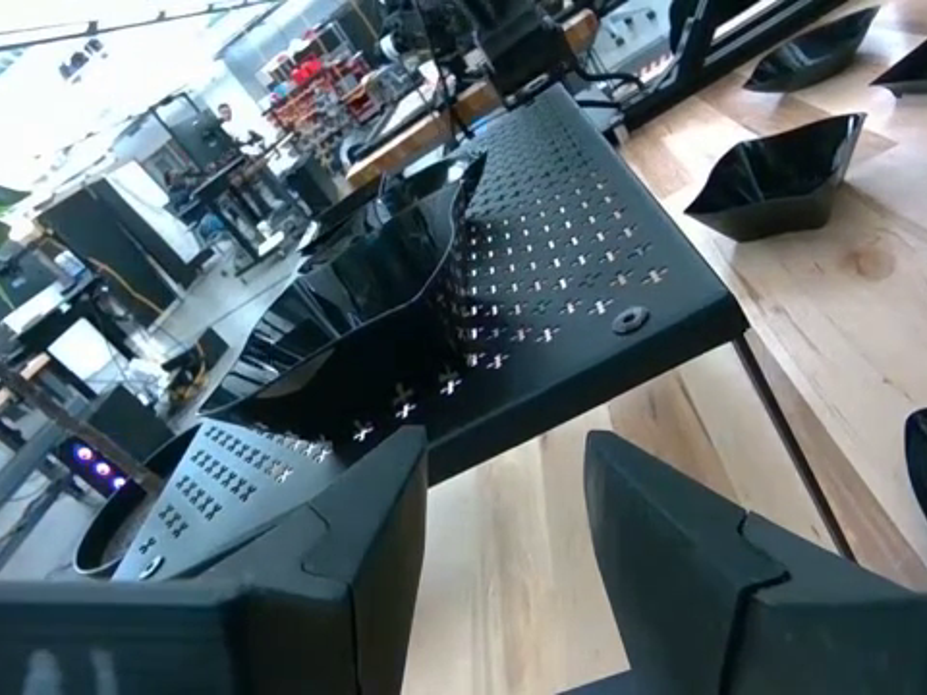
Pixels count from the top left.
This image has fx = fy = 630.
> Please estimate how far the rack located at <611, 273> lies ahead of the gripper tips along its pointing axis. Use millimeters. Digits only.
86
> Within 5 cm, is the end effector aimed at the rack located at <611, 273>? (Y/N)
Y.
